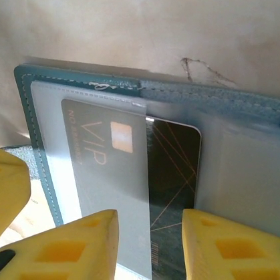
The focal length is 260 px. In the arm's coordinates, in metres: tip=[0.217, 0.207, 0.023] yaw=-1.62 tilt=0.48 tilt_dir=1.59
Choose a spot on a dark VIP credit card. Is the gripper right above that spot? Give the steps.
Dark VIP credit card: at (172, 159)
Going straight down, the gripper lands at: (163, 201)
Offset right in the image ~ 0.002 m
Offset up in the image ~ 0.020 m
Image right, in the arm's axes = (cos(yaw), sin(yaw)) = (cos(-1.62), sin(-1.62)) = (-0.049, -0.999)
Image up, in the arm's axes = (-sin(yaw), cos(yaw)) = (0.999, -0.049)
Move = offset right * image right + offset up * image up = 0.002 * (-0.049, -0.999) + 0.020 * (0.999, -0.049) = (0.020, -0.003) m
New position = tip + move = (0.217, 0.207) + (0.020, -0.003) = (0.237, 0.204) m
Distance to move = sqrt(0.020**2 + (-0.003)**2) = 0.02022 m
Lined up (within 0.02 m)? 0.02022 >= 0.02, so no
